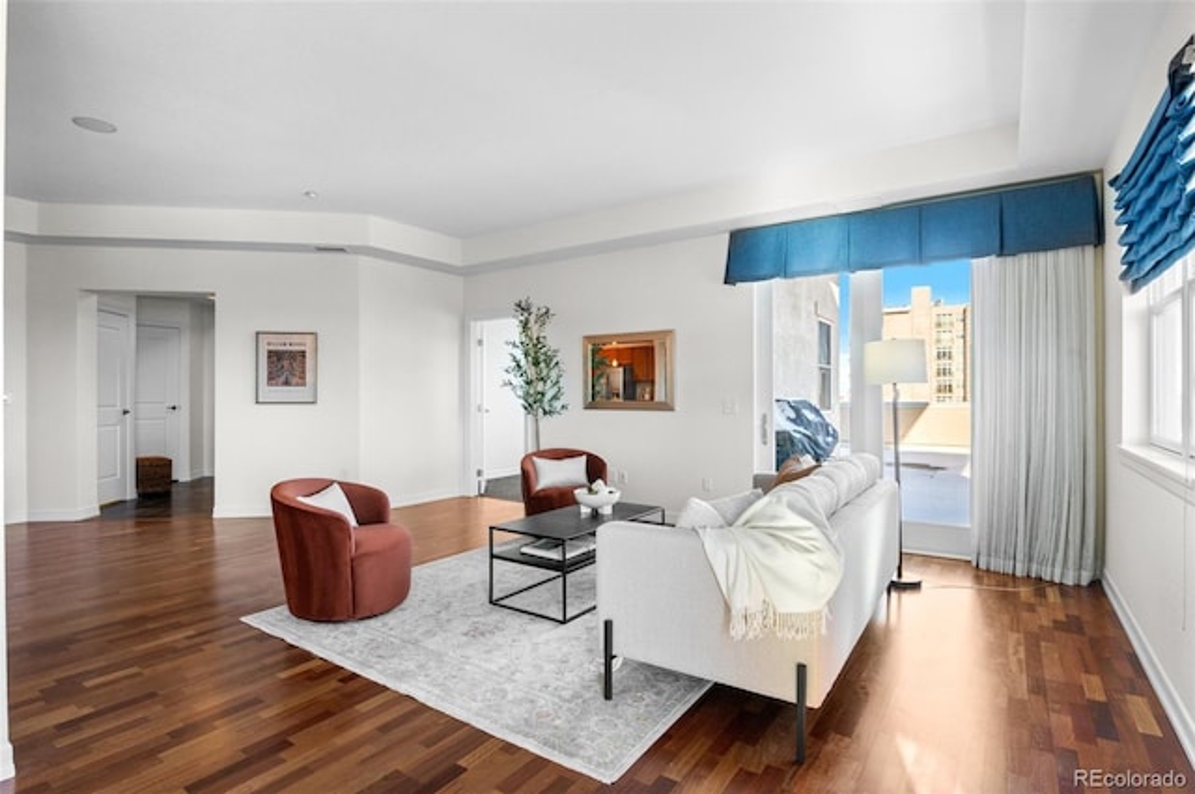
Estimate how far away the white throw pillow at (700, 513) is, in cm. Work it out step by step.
Edge pixels: (677, 519), (725, 522)
True size: about 18.9 cm
Size in pixels = sqrt((725 - 677)^2 + (522 - 519)^2) = 48 px
Focal length: about 640 px
Distance from the camera = focal length * true size / size in pixels = 640 * 18.9 / 48 = 252.0 cm
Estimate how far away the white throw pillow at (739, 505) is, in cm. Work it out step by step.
Edge pixels: (711, 505), (763, 492)
True size: about 22.4 cm
Size in pixels = sqrt((763 - 711)^2 + (505 - 492)^2) = 54 px
Distance from the camera = focal length * true size / size in pixels = 640 * 22.4 / 54 = 265.5 cm
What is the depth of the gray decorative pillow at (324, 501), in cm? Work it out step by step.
Edge pixels: (298, 496), (358, 525)
True size: about 38.4 cm
Size in pixels = sqrt((358 - 298)^2 + (525 - 496)^2) = 67 px
Distance from the camera = focal length * true size / size in pixels = 640 * 38.4 / 67 = 366.8 cm
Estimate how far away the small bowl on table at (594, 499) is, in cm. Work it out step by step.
Edge pixels: (574, 495), (619, 498)
True size: about 28.7 cm
Size in pixels = sqrt((619 - 574)^2 + (498 - 495)^2) = 45 px
Distance from the camera = focal length * true size / size in pixels = 640 * 28.7 / 45 = 408.2 cm
